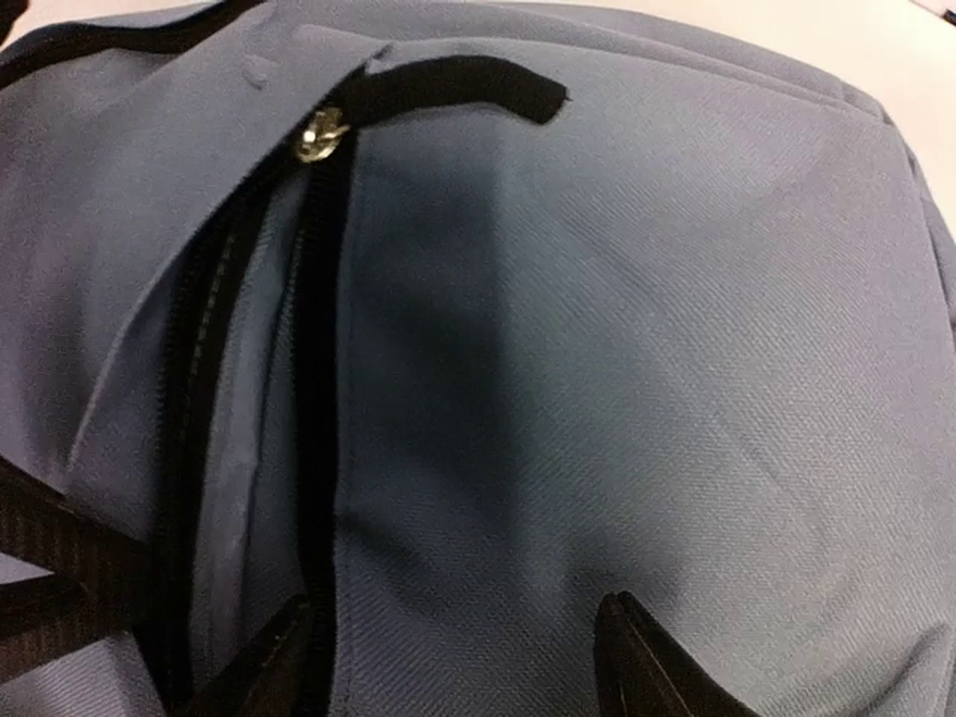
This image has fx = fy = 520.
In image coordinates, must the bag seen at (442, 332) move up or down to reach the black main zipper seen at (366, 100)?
Up.
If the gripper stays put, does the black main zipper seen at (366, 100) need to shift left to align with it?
No.
